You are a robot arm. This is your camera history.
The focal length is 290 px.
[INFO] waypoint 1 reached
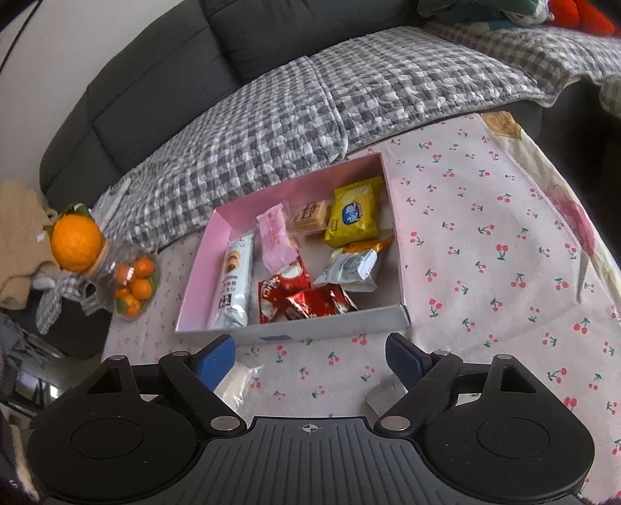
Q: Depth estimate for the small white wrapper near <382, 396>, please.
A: 201 mm
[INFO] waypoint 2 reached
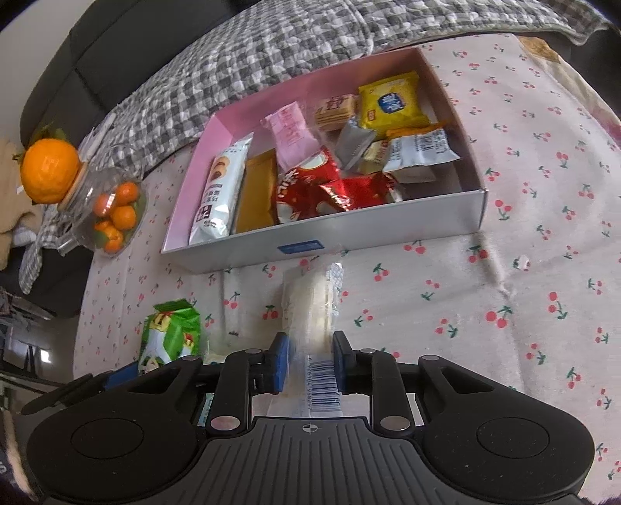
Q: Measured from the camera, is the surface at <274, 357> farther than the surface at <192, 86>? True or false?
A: false
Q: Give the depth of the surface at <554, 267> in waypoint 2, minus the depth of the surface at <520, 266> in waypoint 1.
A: -71 mm
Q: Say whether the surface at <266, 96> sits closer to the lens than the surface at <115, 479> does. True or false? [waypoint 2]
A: false
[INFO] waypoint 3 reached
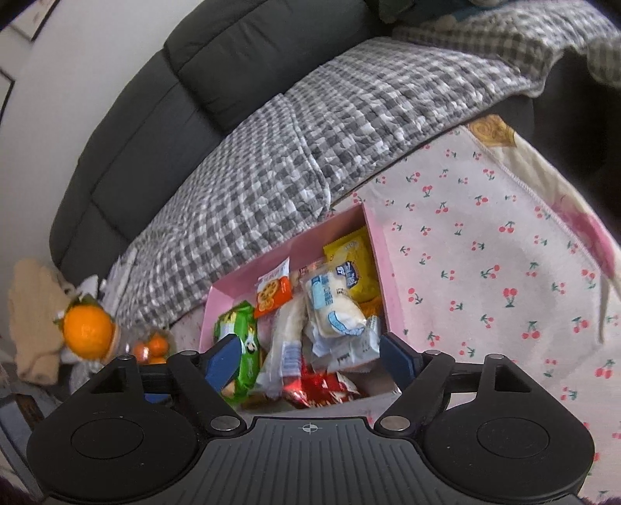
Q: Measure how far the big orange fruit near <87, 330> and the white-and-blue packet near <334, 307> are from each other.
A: 399 mm
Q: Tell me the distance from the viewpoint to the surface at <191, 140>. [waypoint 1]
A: 615 mm
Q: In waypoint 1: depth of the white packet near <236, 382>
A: 259 mm
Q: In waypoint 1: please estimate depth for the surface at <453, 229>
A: 260 mm
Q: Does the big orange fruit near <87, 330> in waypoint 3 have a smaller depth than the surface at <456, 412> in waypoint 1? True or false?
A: false
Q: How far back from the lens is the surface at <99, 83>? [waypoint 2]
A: 612 mm
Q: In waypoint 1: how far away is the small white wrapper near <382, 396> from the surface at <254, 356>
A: 141 mm
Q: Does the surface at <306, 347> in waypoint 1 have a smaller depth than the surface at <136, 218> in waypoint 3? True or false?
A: true
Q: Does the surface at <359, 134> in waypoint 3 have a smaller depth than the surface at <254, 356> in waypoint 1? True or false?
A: false
